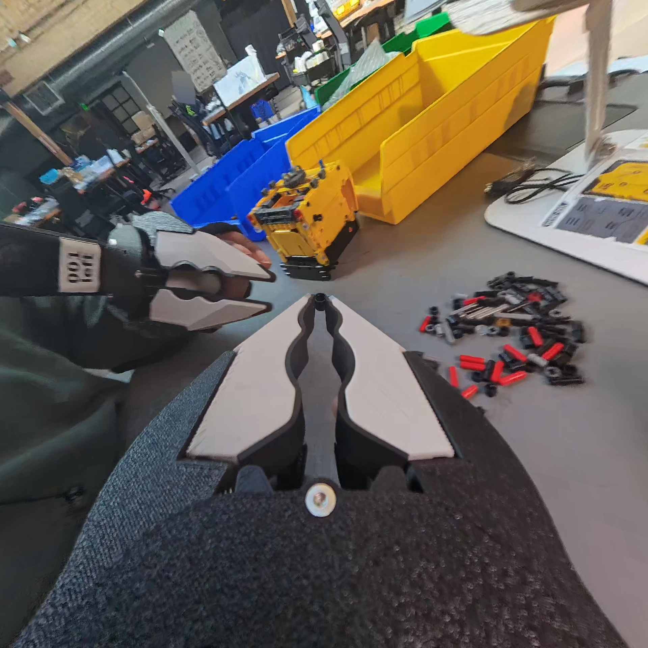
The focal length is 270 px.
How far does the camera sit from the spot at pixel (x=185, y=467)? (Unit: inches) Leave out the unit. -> 2.4
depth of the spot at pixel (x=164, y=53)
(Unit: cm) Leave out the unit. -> 493.1
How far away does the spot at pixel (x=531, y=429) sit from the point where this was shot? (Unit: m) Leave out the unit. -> 0.162
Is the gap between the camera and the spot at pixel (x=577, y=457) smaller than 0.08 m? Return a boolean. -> False
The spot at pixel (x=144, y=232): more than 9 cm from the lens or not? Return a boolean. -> True
